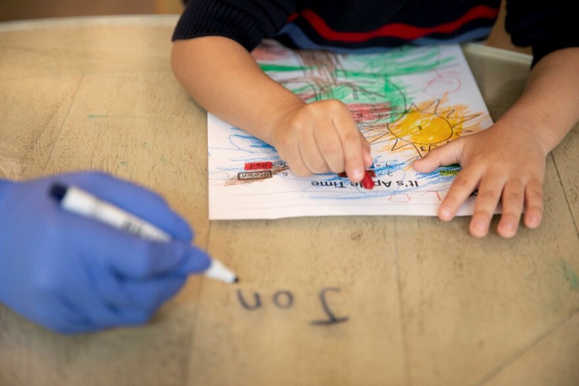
Can you estimate how long the white marker is? No need to be exact. Spell it out. -> One hundred nineteen millimetres.
How much distance lies between the white marker near (124, 221) and the coloring worksheet near (383, 116), point to point? No need to be exact. Spell it out. -> Two hundred sixty-four millimetres.
Of the white marker and the coloring worksheet, which sits deeper in the scene? -> The coloring worksheet.
